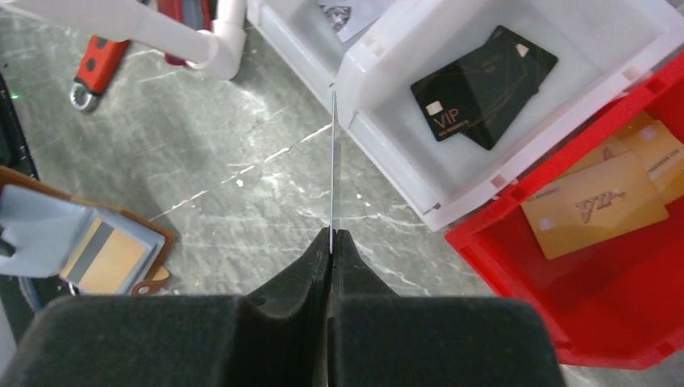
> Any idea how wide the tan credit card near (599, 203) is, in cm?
It measures about 5.3 centimetres.
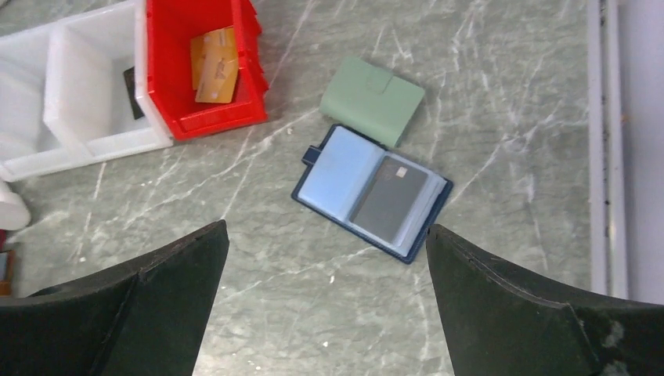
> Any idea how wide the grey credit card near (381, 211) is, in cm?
It measures about 5.2 centimetres.
